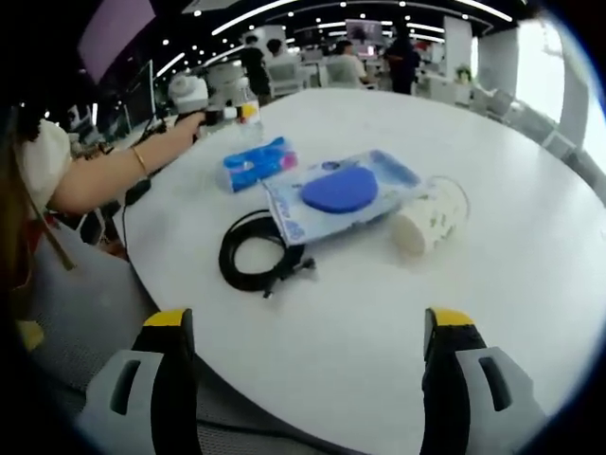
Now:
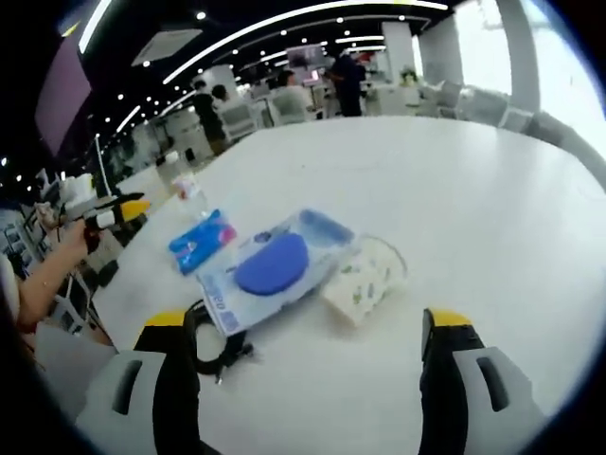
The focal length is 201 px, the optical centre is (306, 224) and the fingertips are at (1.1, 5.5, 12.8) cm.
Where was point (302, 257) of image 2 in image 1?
[372, 187]
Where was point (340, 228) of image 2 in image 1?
[408, 172]
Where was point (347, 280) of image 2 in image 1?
[424, 204]
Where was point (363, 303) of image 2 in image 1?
[436, 229]
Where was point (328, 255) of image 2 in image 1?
[394, 192]
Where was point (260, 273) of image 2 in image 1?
[330, 192]
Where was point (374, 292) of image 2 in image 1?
[445, 222]
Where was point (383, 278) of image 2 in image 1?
[452, 213]
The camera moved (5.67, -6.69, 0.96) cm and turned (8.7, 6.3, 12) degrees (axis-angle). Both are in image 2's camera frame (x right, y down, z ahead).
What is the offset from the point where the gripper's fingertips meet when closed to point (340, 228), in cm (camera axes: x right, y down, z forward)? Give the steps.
Same point in image 1: (408, 172)
Lens distortion: too large to triangulate
Depth by eye ≈ 27.5 cm
Right of the camera ≈ 4.6 cm
Down from the camera ≈ 0.7 cm
From the fingertips = (right, down, depth) - fingertips = (4.6, 0.7, 27.5) - (1.1, 5.5, 12.8) = (3.5, -4.8, 14.7) cm
Would closing now pinch that exact spot? no
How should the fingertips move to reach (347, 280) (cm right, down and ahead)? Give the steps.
Same point in image 1: (424, 204)
Lens distortion: too large to triangulate
Depth by eye ≈ 18.3 cm
Right of the camera ≈ 3.8 cm
Down from the camera ≈ 5.3 cm
From the fingertips = (right, down, depth) - fingertips = (3.8, 5.3, 18.3) - (1.1, 5.5, 12.8) = (2.7, -0.2, 5.5) cm
Would closing now pinch that exact spot? no
